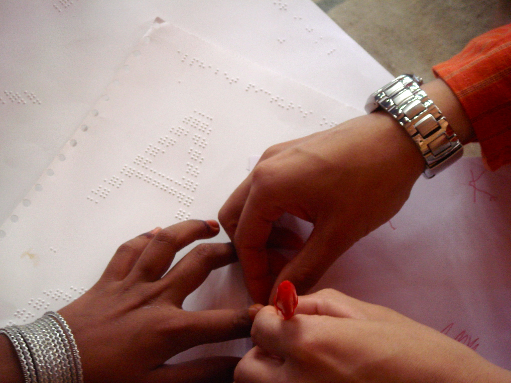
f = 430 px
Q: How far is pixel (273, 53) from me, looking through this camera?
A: 421 millimetres
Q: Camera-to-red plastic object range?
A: 230 millimetres
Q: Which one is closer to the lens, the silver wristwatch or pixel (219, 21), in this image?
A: the silver wristwatch
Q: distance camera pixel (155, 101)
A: 395 millimetres
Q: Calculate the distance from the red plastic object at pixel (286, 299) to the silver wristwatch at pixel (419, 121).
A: 166 millimetres
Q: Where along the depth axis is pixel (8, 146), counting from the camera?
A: 390 millimetres
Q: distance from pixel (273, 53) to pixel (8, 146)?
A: 264 millimetres
